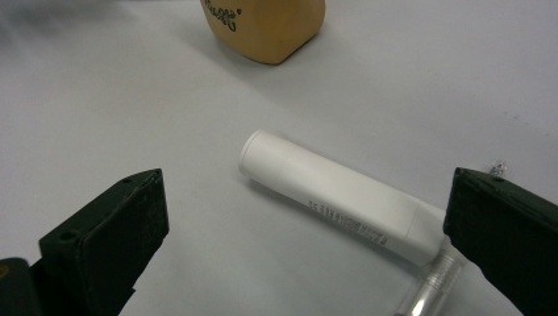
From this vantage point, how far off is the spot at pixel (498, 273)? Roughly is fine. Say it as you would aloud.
Seven centimetres.
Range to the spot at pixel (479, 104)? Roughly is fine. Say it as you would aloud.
Fifteen centimetres.
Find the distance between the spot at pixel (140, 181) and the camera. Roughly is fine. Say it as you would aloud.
Eight centimetres.
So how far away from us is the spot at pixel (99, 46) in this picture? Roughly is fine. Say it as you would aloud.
Twenty-three centimetres.
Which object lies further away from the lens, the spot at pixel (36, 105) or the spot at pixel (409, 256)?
The spot at pixel (36, 105).
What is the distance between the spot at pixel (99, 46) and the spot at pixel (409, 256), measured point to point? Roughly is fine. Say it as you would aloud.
Twenty-six centimetres.
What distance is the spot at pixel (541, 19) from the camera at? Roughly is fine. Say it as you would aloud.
Eighteen centimetres.
